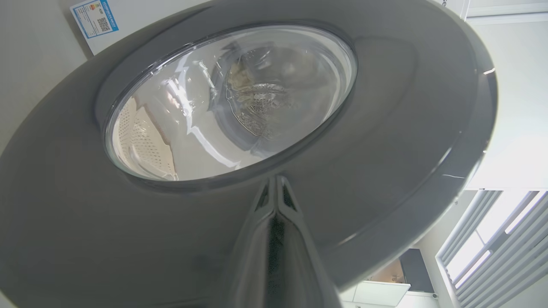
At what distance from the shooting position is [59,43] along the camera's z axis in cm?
45.2

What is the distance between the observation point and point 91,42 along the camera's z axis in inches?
20.16

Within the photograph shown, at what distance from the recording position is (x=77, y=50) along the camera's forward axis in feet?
1.598

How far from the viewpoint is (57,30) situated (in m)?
0.447

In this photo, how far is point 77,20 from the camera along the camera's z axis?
0.490 m

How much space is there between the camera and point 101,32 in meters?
0.501
